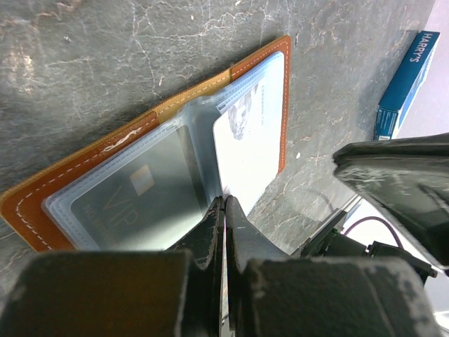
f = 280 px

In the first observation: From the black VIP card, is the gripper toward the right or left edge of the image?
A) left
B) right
B)
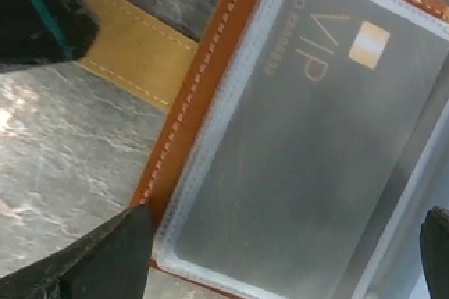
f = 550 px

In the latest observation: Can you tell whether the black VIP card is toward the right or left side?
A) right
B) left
A)
